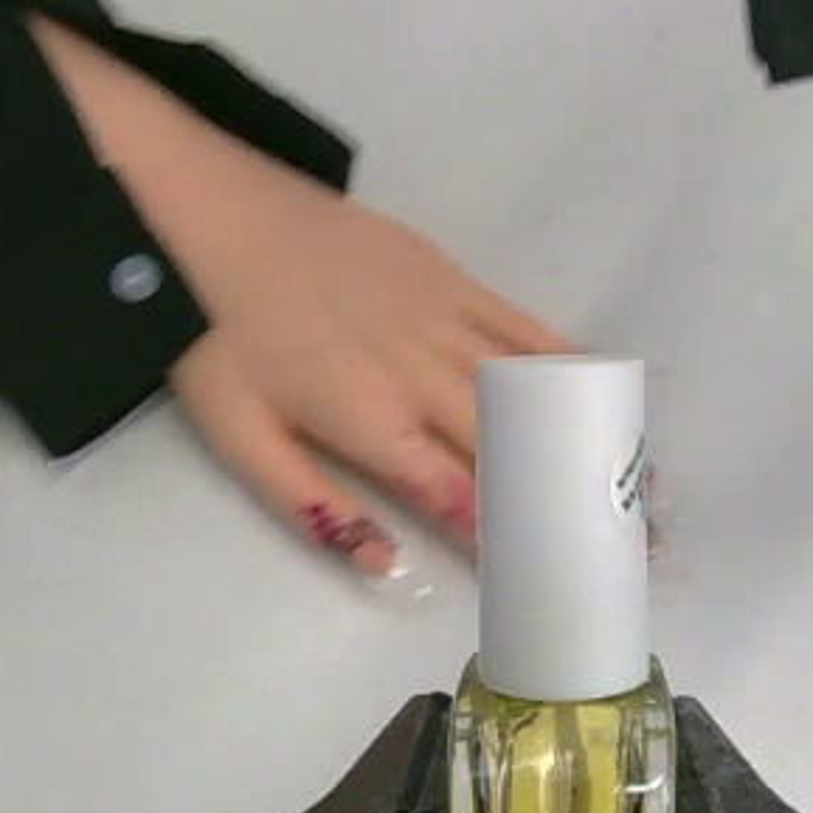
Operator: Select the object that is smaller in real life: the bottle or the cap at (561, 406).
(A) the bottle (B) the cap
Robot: B
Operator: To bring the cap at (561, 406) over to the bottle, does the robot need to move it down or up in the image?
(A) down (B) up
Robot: A
